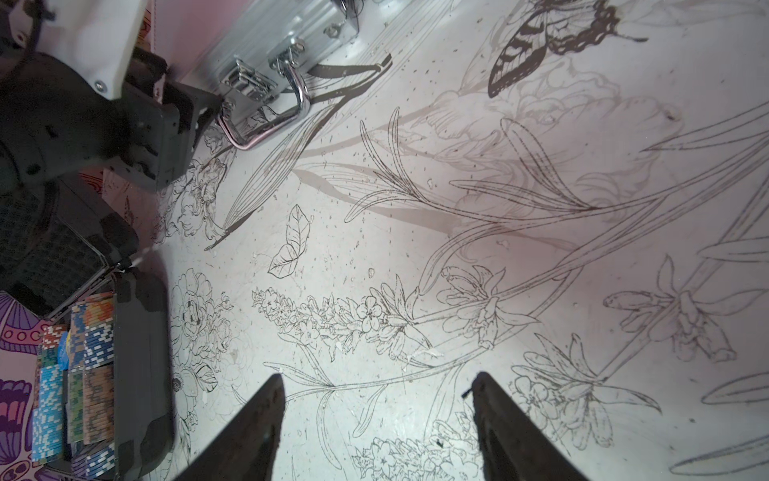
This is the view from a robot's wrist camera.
For alignment with the handle located at column 297, row 112, the direction of travel is left.
The handle located at column 297, row 112 appears at a camera distance of 9.4 in.
